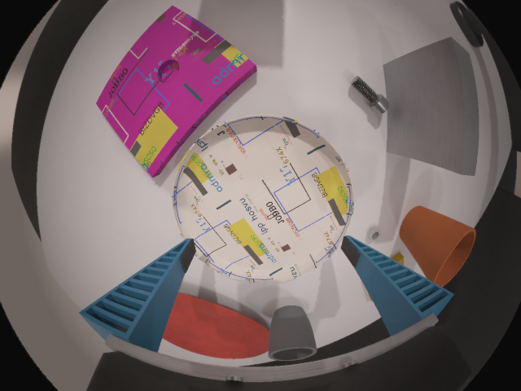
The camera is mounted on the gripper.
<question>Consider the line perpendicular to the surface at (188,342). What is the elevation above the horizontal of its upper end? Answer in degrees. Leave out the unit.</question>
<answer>78</answer>
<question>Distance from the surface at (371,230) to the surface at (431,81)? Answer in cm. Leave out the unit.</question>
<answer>13.9</answer>
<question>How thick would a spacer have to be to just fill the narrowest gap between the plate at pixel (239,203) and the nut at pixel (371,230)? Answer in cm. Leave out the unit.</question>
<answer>3.4</answer>
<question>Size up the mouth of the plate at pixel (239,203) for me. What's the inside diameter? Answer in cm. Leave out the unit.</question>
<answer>14.7</answer>
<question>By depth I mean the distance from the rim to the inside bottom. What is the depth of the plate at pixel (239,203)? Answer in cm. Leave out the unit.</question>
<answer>1.0</answer>
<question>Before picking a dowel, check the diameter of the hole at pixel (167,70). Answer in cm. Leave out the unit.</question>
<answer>2.0</answer>
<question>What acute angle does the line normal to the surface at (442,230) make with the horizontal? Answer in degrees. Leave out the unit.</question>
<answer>8</answer>
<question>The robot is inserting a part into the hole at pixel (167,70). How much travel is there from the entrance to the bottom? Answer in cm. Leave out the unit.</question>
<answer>0.7</answer>
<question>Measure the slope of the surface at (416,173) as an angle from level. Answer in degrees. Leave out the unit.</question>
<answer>0</answer>
